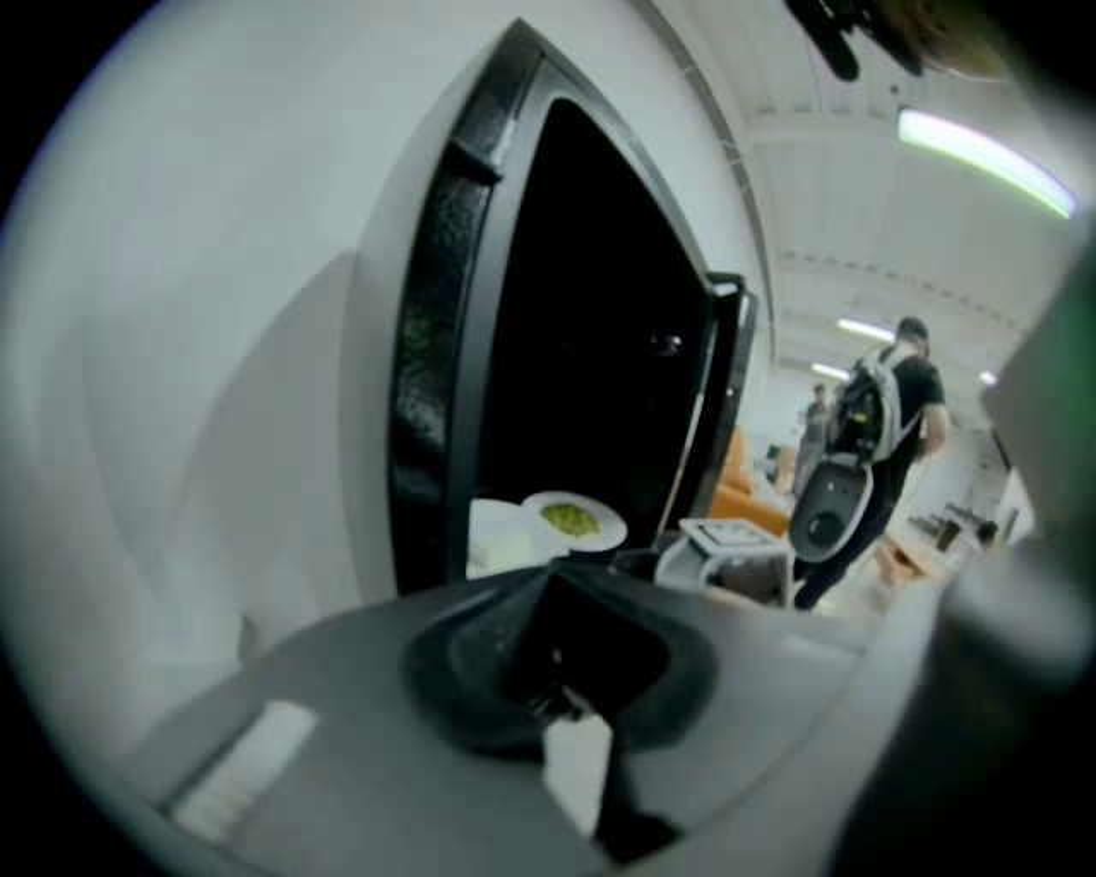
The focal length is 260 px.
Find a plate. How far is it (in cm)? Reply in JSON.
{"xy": [610, 535], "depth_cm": 34.0}
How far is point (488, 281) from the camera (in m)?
0.081
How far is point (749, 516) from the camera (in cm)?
101.7
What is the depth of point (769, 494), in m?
1.683
